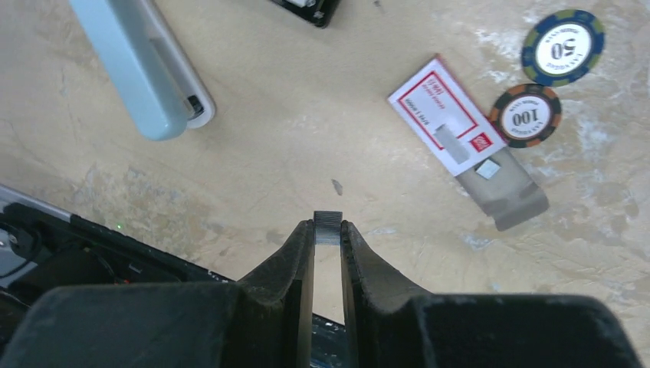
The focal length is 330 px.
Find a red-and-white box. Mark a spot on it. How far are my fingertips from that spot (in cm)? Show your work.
Where the fingertips would meet: at (326, 247), depth: about 14.8 cm
Red-and-white box: at (429, 101), depth: about 19.7 cm
Forward = object depth - fingertip depth = 19.7 - 14.8 = 4.9 cm
Right of the fingertips: about 6.0 cm
Down from the fingertips: about -7.8 cm
Total distance = sqrt(forward^2 + right^2 + down^2) = sqrt(4.9^2 + 6.0^2 + (-7.8)^2) = 11.0 cm
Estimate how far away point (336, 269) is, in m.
0.293
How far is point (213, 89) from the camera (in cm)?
24.1
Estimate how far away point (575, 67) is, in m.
0.186
